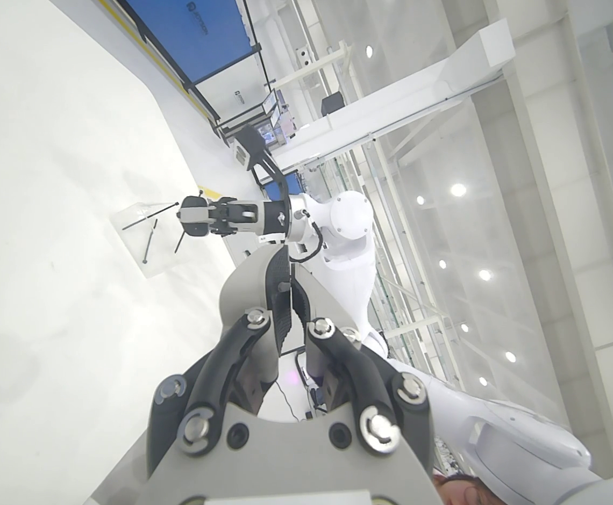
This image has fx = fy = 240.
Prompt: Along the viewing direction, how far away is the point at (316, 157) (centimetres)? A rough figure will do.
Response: approximately 315cm

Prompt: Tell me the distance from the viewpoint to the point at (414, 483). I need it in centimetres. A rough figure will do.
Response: approximately 5cm

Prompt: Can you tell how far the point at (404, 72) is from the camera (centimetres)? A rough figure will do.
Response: approximately 342cm

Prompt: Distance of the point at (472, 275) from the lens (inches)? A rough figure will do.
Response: approximately 154in

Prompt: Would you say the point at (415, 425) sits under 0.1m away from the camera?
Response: yes

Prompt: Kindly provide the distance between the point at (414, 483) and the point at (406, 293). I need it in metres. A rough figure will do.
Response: approximately 4.86m

